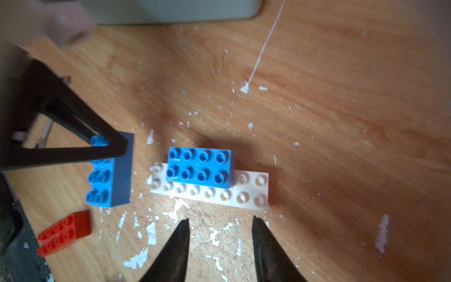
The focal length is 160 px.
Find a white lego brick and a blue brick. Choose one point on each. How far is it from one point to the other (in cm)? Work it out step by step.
White lego brick: pixel (246, 195), depth ≈ 15.0 cm
Blue brick: pixel (196, 166), depth ≈ 15.0 cm
Offset in the image plane ≈ 5.4 cm
Depth offset = 15.0 - 15.0 = 0.0 cm
Straight-line distance = sqrt(offset in the image plane^2 + depth offset^2) = sqrt(5.4^2 + 0.0^2) = 5.4 cm
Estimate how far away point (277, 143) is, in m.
0.17
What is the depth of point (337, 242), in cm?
14.0
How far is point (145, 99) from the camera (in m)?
0.25
